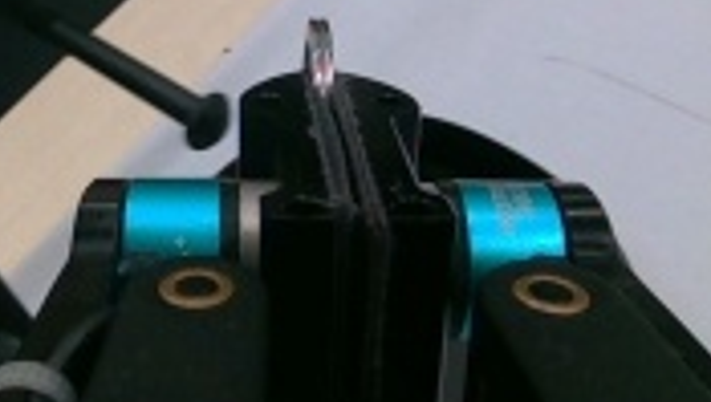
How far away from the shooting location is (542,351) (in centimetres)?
6.7

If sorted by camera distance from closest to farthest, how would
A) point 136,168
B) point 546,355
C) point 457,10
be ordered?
point 546,355, point 136,168, point 457,10

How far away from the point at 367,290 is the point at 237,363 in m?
0.022

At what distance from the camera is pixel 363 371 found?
0.282 ft

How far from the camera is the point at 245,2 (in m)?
0.389

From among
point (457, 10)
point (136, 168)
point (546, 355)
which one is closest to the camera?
point (546, 355)

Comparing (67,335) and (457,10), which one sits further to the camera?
(457,10)

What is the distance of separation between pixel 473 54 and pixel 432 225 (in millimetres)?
288

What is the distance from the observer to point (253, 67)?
36.0 centimetres

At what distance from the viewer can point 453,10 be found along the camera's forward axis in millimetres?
373

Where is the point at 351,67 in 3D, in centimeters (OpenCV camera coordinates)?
(-0.2, -5.5, 36.0)

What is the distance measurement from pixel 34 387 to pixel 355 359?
32mm

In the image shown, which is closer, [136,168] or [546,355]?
[546,355]

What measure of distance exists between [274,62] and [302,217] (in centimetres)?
28.5

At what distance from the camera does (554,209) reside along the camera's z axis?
0.089 meters

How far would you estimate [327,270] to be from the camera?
82 mm

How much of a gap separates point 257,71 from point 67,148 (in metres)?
0.087

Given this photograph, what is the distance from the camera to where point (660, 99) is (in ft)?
1.145

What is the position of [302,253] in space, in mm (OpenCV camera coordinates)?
(-5, 5, 82)

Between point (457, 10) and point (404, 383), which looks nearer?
point (404, 383)

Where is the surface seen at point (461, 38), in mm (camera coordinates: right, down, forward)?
(42, -67, 365)

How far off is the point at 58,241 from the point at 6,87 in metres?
0.201

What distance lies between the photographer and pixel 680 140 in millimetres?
340
